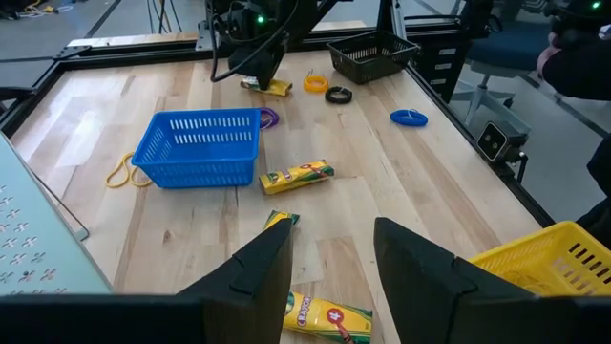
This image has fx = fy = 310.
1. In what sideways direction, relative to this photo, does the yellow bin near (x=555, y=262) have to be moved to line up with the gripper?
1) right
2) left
2)
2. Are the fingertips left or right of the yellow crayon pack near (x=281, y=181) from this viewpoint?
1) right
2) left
1)
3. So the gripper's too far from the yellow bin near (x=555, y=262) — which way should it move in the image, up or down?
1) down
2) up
1)
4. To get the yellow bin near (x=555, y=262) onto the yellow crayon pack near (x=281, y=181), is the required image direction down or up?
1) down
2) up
2)
